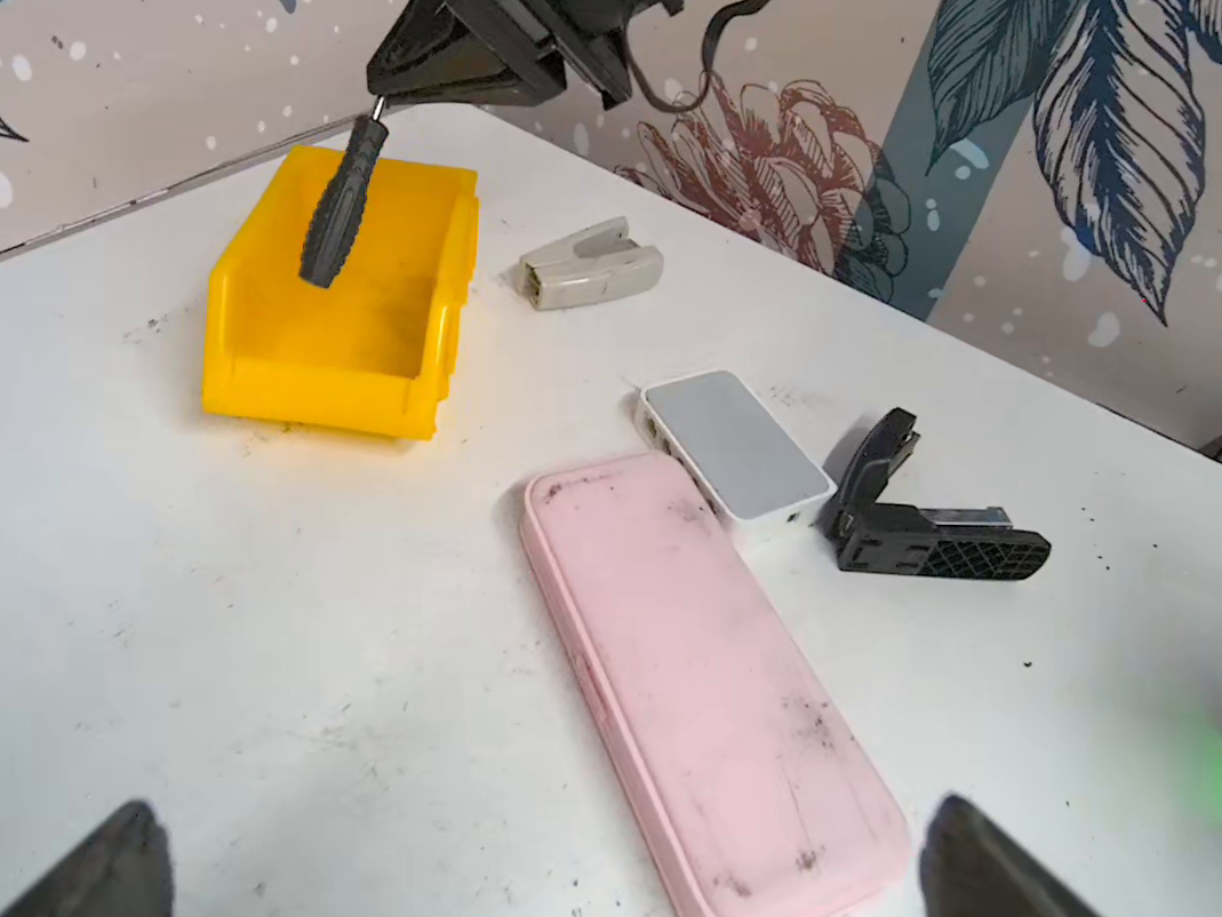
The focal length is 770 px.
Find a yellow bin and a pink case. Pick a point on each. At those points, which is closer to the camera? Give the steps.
Yellow bin: pixel (280, 381), depth ≈ 39.6 cm
Pink case: pixel (767, 814), depth ≈ 28.0 cm
Compare the depths: 28.0 < 39.6
Closer to the camera: pink case
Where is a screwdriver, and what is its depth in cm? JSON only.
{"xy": [333, 228], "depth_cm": 33.8}
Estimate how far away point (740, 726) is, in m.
0.303
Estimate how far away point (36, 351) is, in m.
0.448
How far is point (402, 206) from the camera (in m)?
0.505
